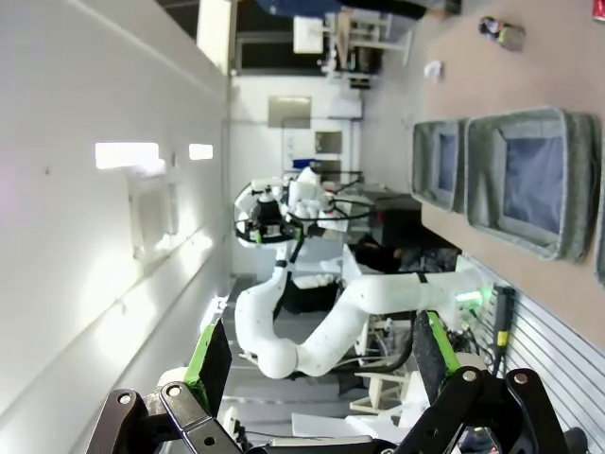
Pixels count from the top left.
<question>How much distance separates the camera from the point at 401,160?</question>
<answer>4.1 meters</answer>
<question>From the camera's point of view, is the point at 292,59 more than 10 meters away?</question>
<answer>no</answer>
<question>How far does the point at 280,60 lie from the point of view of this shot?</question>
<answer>6.2 meters</answer>
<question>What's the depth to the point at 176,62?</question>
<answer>3.5 meters</answer>
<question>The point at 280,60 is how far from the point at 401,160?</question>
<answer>3.6 meters</answer>
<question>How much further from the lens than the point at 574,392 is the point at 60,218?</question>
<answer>1.3 meters</answer>
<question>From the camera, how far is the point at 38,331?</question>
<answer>1.5 meters</answer>
